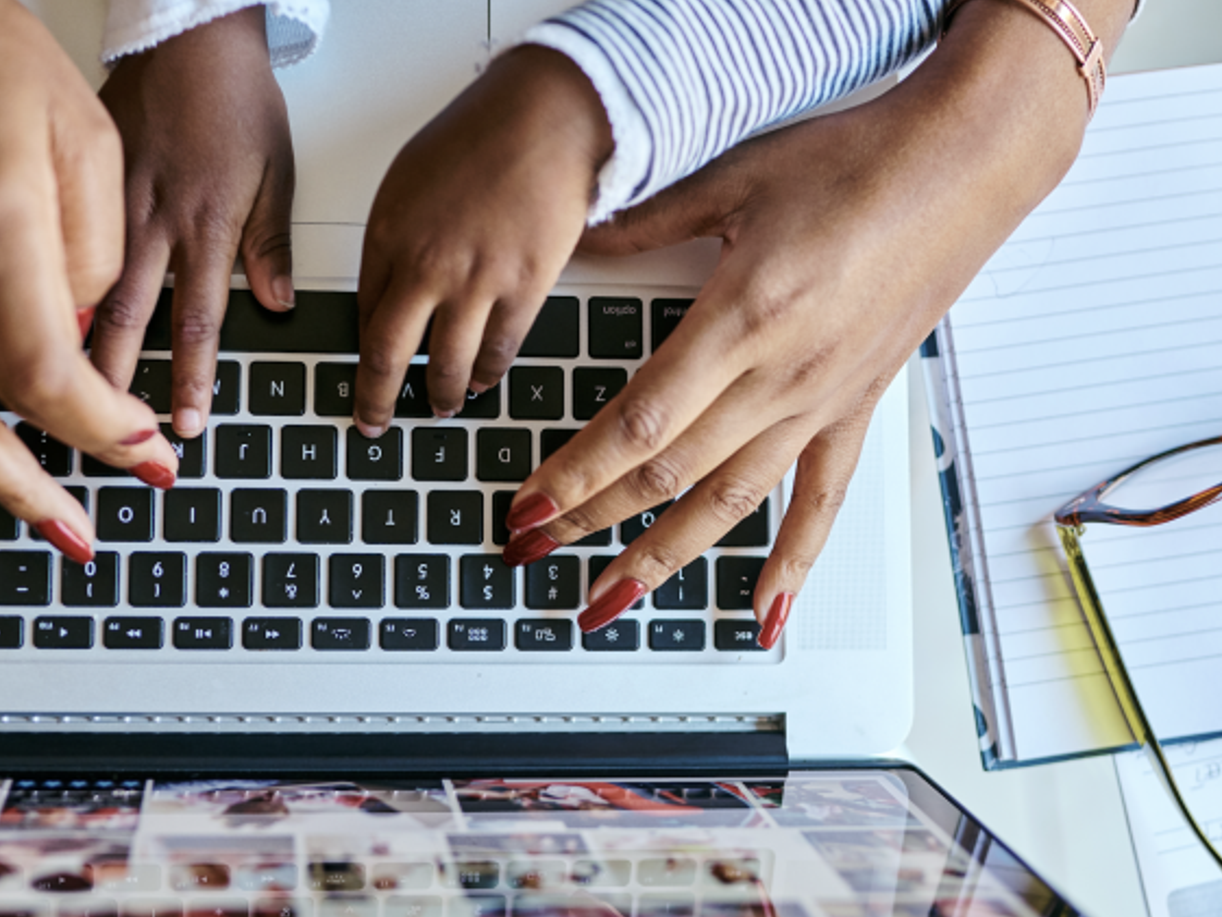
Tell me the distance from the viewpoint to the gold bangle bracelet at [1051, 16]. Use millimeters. 374
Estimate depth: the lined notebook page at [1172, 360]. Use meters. 0.447
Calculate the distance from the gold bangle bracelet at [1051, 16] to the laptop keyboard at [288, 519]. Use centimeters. 23.6
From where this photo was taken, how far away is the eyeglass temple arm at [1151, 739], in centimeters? 43.5
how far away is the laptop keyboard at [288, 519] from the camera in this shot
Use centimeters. 38.3
